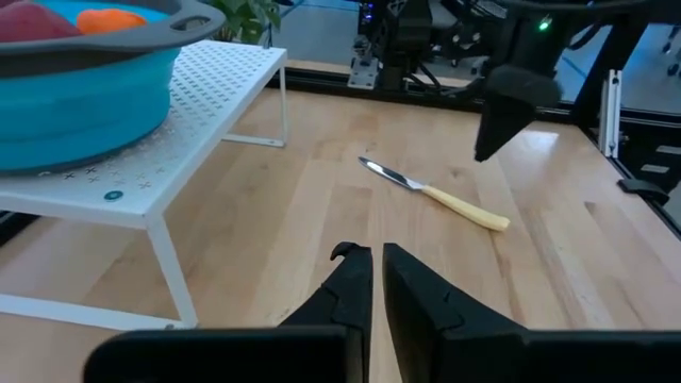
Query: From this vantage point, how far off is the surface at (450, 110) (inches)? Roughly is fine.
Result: Depth: 26 inches.
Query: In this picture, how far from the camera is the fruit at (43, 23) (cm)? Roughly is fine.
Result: The depth is 16 centimeters.
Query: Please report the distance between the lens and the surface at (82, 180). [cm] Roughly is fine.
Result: It's about 20 centimeters away.
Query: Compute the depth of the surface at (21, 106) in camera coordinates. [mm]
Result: About 159 millimeters from the camera.
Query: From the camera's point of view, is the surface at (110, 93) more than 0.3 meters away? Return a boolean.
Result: False
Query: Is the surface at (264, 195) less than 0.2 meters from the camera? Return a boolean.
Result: False
